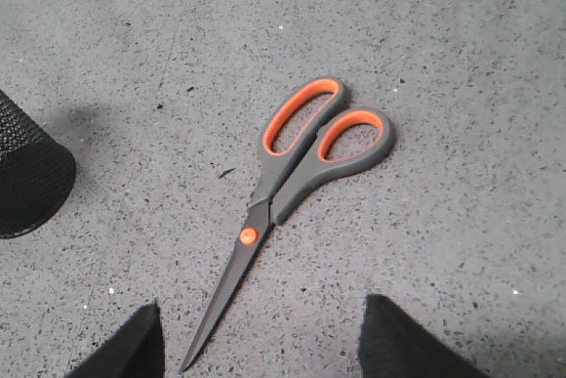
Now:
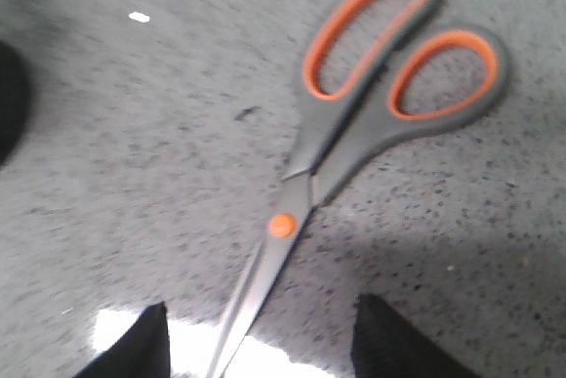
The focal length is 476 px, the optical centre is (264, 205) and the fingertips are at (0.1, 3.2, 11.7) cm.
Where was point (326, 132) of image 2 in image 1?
[278, 174]
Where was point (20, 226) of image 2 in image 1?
[56, 259]
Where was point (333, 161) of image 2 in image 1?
[284, 192]
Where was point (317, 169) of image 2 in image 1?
[273, 199]
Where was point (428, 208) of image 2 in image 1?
[351, 220]
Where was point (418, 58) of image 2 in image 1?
[336, 127]
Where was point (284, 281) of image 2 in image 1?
[250, 278]
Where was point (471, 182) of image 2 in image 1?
[378, 202]
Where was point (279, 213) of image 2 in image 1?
[246, 227]
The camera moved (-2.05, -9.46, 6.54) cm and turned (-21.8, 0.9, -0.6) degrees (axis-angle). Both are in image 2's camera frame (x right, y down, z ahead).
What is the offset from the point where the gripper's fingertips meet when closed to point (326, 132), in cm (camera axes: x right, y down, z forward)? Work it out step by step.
In image 1: (278, 174)
Lens distortion: small
Corrected for the turn = (278, 174) rotated by (21.8, -0.9, 0.6) degrees = (273, -22)
Disparity in y = -22 − 132 = -154 px
Pixels from centre = -22 − 205 = -227 px
Depth = (focal length × move down − pixels from centre × move ahead) ÷ disparity = (476 × (-9.46) − (-227) × 6.54) ÷ (-154) = (-4502.96 − (-1484.58)) ÷ (-154) = -3018.38 ÷ (-154) = 19.6 cm
Right of the camera = (x − centre x) × depth ÷ focal length = (326 − 264) × 19.6 ÷ 476 = 2.6 cm
Down from the camera = (y − centre y) × depth ÷ focal length = (132 − 205) × 19.6 ÷ 476 = -3.0 cm
Offset = (right, down, depth) − fingertips = (2.6, -3.0, 19.6) − (0.1, 3.2, 11.7) = (2.5, -6.2, 7.9) cm
Is that point where the fingertips would close? no
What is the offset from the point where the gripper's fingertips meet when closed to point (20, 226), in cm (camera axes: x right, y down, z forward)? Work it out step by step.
In image 1: (56, 259)
Lens distortion: small
Corrected for the turn = (56, 259) rotated by (21.8, -0.9, 0.6) degrees = (41, 72)
Disparity in y = 72 − 226 = -154 px
Pixels from centre = 72 − 205 = -133 px
Depth = (focal length × move down − pixels from centre × move ahead) ÷ disparity = (476 × (-9.46) − (-133) × 6.54) ÷ (-154) = (-4502.96 − (-869.82)) ÷ (-154) = -3633.14 ÷ (-154) = 23.6 cm
Right of the camera = (x − centre x) × depth ÷ focal length = (20 − 264) × 23.6 ÷ 476 = -12.1 cm
Down from the camera = (y − centre y) × depth ÷ focal length = (226 − 205) × 23.6 ÷ 476 = 1.0 cm
Offset = (right, down, depth) − fingertips = (-12.1, 1.0, 23.6) − (0.1, 3.2, 11.7) = (-12.2, -2.2, 11.9) cm
Is that point where the fingertips would close? no
